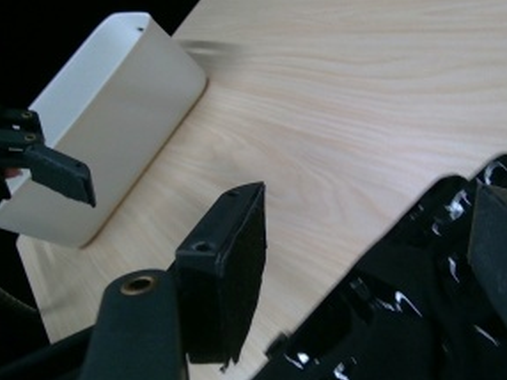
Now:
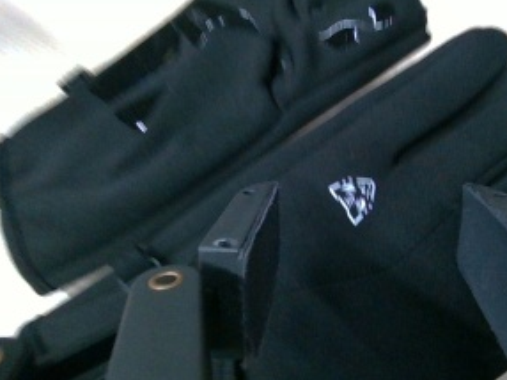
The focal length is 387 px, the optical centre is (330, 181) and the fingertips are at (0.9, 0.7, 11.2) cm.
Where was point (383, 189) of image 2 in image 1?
out of view
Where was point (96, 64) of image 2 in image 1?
[291, 328]
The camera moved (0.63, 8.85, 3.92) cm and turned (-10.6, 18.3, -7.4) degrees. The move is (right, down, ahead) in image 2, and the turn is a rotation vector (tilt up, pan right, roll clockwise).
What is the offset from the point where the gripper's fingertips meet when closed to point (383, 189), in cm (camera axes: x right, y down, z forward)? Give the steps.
Same point in image 1: out of view, so can't triangulate
Depth by eye ~ 11.2 cm
Right of the camera = (x - centre x) * depth / focal length = (383 - 330) * 11.2 / 387 = 1.5 cm
Down from the camera = (y - centre y) * depth / focal length = (189 - 181) * 11.2 / 387 = 0.2 cm
From the fingertips = (right, down, depth) - fingertips = (1.5, 0.2, 11.2) - (0.9, 0.7, 11.2) = (0.6, -0.5, 0.0) cm
Between the fingers? yes
